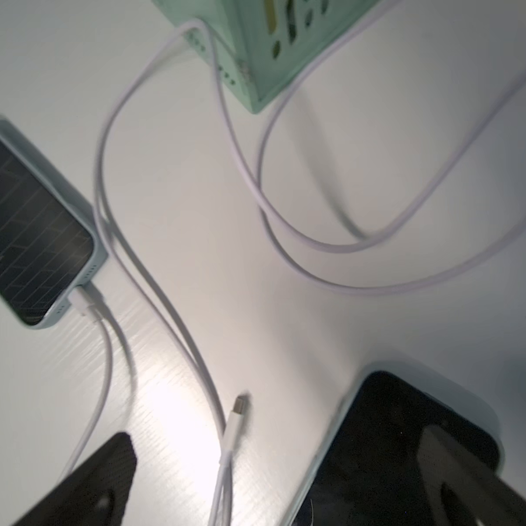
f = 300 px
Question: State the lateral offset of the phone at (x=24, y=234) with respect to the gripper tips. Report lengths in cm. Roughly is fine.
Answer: 16 to the left

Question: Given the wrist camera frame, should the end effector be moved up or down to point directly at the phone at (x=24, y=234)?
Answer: up

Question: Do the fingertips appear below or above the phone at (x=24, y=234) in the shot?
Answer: below

